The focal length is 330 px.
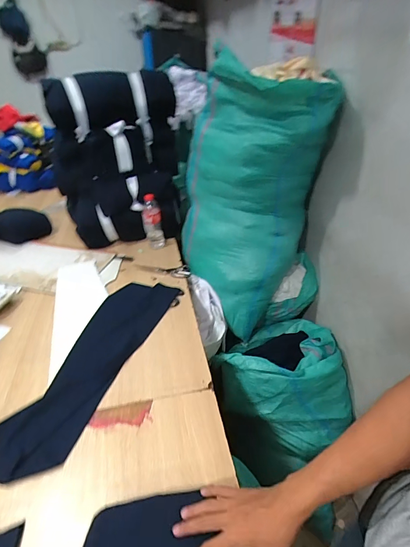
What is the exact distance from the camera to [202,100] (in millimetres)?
1952

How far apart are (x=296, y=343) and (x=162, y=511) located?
0.839 meters

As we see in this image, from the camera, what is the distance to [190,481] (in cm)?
62.1

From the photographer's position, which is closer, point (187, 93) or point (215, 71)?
point (215, 71)

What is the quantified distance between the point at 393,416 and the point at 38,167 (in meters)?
2.269

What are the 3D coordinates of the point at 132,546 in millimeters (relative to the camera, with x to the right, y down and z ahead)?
(-117, 439, 529)

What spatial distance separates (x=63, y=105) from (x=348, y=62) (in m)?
1.073

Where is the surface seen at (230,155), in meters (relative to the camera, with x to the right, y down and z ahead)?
(0.082, -0.378, 1.057)

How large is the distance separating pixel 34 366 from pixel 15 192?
157.6cm

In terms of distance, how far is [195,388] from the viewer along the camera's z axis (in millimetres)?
782

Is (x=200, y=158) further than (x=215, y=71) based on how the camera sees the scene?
Yes

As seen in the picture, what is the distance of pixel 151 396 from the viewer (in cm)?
76.4

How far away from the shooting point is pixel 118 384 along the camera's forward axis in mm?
795

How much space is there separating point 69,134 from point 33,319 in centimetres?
82.4

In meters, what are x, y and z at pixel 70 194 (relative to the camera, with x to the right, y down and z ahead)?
(-0.575, -0.338, 1.404)

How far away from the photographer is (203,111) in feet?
3.704

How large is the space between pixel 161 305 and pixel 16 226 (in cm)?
86.0

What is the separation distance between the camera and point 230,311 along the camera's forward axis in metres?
1.227

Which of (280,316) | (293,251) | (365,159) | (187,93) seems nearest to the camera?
(365,159)

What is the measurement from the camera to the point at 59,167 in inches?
52.17

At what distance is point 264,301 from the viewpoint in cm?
122.7

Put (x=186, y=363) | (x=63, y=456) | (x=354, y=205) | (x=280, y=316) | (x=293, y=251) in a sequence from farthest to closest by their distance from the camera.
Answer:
(x=280, y=316) > (x=293, y=251) > (x=354, y=205) > (x=186, y=363) > (x=63, y=456)

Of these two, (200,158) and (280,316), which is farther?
(280,316)
